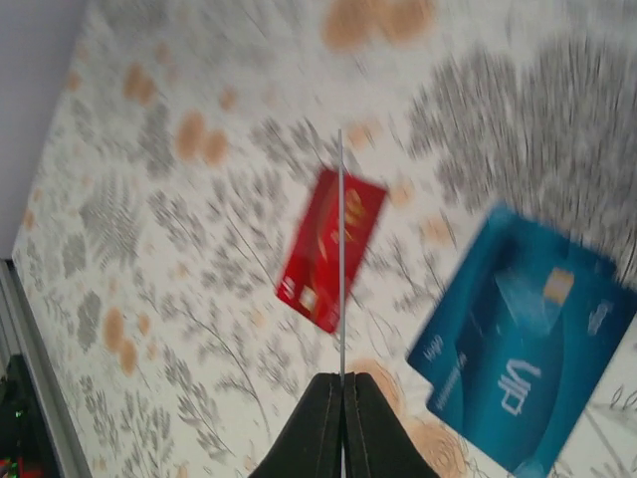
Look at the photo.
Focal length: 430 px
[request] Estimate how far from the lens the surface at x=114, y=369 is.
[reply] around 395 mm
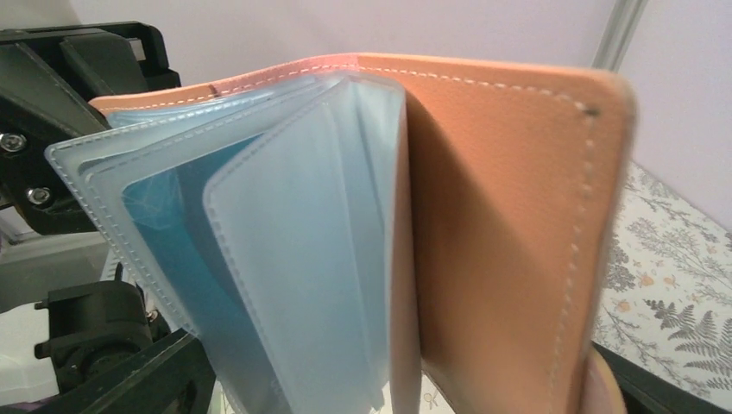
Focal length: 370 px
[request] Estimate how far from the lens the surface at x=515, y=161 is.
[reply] around 61 mm
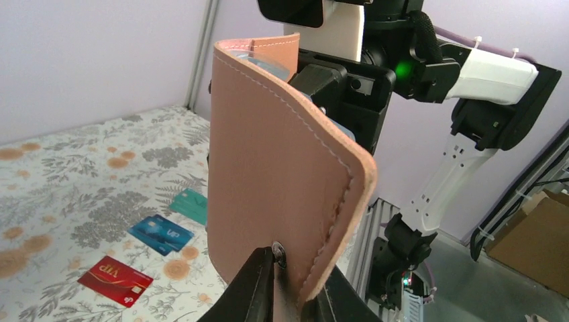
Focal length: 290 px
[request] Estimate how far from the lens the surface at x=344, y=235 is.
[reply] around 62 mm
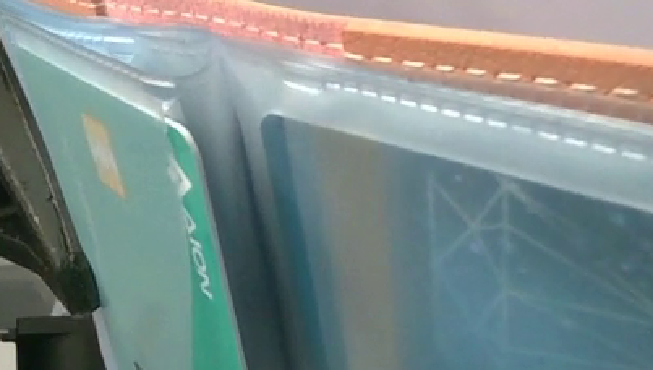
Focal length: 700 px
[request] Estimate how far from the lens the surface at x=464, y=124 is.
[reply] around 62 mm
